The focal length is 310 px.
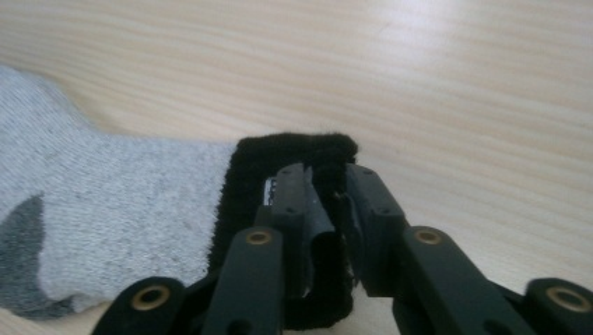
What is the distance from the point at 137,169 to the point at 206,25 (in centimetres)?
13.9

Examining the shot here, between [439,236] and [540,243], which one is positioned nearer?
[439,236]

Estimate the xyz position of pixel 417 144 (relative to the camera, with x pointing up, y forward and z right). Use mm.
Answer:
(13, 178, 71)

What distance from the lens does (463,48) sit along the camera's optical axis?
20.0 centimetres

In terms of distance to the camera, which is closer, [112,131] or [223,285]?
[223,285]

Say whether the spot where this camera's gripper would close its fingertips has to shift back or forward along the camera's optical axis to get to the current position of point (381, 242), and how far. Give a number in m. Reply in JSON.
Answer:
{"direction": "back", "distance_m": 0.036}

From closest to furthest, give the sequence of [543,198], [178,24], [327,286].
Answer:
[327,286]
[543,198]
[178,24]

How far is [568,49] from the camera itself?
0.189 metres

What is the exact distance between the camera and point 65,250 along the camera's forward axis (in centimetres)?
14.3

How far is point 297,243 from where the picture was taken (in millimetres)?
77

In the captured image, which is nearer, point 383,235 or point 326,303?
point 383,235

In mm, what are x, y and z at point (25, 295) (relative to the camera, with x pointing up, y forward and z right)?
(-63, 149, -133)

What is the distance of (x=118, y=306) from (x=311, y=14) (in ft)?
0.754

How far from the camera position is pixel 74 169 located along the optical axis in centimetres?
16.2

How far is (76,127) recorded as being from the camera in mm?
184

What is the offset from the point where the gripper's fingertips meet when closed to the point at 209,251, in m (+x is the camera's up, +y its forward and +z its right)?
(-0.029, 0.016, -0.045)

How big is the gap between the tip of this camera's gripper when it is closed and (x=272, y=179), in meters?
0.031

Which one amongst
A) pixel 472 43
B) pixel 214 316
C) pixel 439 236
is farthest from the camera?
pixel 472 43

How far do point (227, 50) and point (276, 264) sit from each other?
0.201 metres

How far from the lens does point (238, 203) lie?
13.6 cm

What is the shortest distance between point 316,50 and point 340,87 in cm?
3.6

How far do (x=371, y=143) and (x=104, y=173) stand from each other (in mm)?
149

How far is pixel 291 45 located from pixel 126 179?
14.2 centimetres

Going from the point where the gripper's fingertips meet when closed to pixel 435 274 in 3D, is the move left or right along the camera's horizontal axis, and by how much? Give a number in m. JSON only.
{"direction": "right", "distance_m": 0.018}

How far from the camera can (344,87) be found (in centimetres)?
20.0

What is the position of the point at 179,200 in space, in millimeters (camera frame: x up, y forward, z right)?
(-17, 152, -58)

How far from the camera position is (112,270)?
5.42 inches
